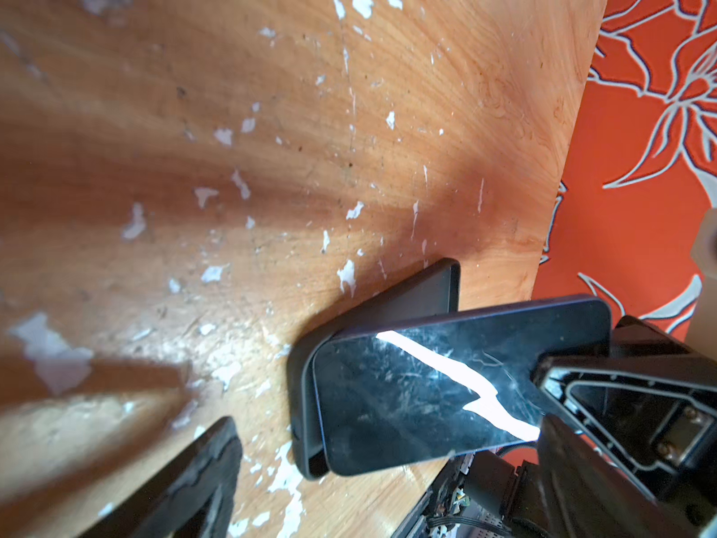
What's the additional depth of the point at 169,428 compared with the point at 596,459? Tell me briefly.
1.3 inches.

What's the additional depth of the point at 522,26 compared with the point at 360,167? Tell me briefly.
3.6 inches.

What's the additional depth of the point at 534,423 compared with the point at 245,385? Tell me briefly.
1.4 inches.

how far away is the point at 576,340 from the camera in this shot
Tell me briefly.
Close to 5.6 inches.

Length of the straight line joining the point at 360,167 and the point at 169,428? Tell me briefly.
Just about 4.5 inches.

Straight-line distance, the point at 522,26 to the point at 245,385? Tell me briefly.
About 11.9 inches apart.

